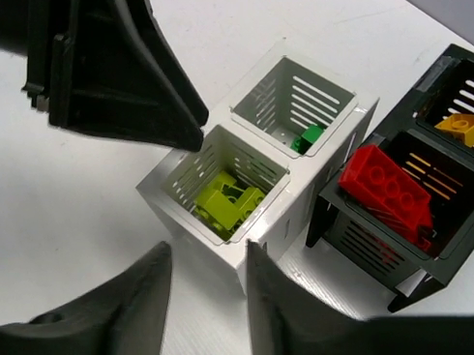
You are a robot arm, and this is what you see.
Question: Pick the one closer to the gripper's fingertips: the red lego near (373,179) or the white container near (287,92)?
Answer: the red lego

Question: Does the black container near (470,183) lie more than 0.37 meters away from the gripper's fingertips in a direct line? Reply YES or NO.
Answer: NO

